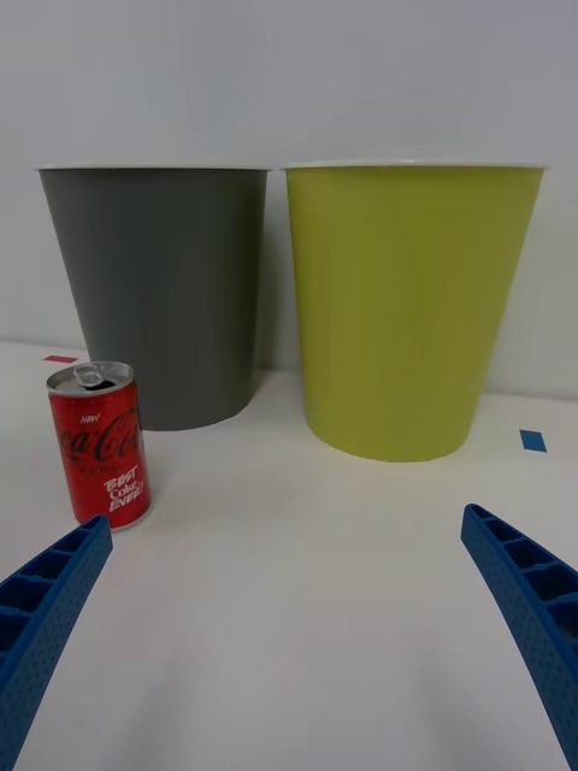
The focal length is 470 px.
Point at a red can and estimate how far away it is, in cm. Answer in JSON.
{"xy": [101, 442], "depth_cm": 28.5}
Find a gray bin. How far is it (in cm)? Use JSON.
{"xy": [158, 289], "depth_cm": 38.1}
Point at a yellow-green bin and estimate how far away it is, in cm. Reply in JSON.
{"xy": [410, 301], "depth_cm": 33.2}
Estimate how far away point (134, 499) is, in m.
0.31
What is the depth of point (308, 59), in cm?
43.9
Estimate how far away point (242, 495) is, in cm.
35.5
